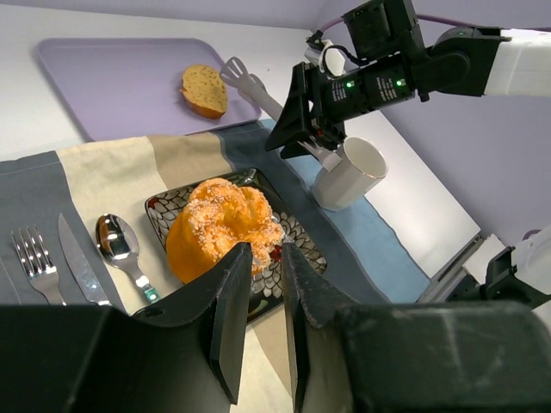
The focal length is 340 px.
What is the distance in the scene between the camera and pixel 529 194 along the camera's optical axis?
704mm

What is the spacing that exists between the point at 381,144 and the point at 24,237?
68.2 cm

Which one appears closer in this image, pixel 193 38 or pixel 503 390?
pixel 503 390

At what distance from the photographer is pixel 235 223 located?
38.1cm

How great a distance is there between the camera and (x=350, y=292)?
49.3 cm

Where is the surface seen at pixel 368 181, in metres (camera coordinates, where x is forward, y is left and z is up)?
(0.493, -0.132, 0.044)

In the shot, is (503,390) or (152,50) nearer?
(503,390)

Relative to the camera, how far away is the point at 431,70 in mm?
353

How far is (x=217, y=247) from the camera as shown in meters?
0.327

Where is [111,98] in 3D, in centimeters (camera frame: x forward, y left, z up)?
(49.0, 24.4, 16.6)

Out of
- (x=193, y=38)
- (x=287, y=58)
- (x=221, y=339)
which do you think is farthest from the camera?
(x=287, y=58)

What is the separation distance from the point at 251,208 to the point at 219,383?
0.316m

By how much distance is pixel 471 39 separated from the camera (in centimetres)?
32.8

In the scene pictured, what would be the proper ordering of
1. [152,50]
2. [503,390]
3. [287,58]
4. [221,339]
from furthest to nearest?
[287,58] → [152,50] → [221,339] → [503,390]

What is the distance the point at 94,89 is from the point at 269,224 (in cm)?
33.5

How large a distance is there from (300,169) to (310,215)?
0.310 feet

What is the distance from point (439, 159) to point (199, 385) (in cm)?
86.3

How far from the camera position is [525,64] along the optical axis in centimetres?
32.4

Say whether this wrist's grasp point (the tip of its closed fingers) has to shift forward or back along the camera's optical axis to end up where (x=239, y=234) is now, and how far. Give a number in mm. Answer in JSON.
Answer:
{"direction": "forward", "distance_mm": 240}

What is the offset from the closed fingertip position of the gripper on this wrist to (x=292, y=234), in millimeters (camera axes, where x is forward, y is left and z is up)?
(339, -27, -17)

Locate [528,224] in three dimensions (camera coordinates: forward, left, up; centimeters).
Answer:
(72.2, -54.3, -3.0)

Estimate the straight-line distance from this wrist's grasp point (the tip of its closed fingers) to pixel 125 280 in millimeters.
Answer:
272

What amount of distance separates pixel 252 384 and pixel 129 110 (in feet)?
1.337

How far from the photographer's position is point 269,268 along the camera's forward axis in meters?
0.448

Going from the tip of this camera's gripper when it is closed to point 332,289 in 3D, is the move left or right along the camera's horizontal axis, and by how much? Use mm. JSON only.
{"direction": "right", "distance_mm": 21}

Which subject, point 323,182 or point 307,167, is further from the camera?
point 307,167

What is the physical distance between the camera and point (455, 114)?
0.756 m
